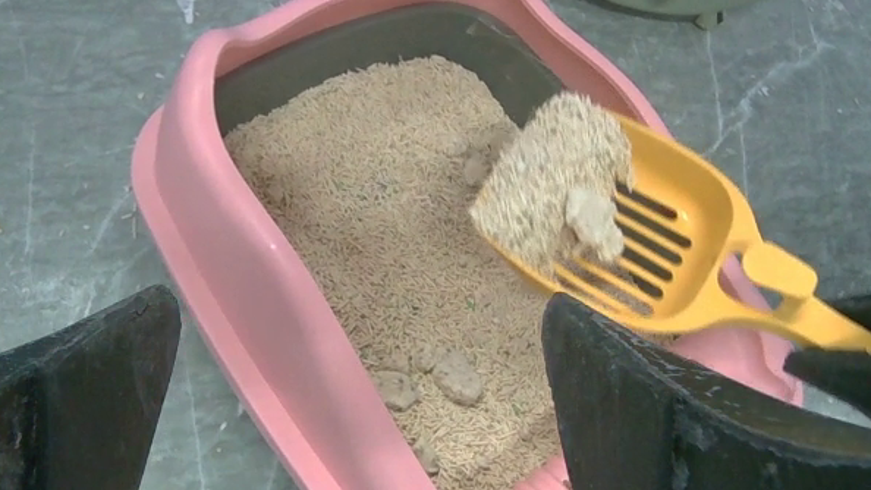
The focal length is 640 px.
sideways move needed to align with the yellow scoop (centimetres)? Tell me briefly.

15 cm right, approximately.

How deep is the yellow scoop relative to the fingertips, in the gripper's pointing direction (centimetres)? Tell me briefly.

Close to 11 cm.

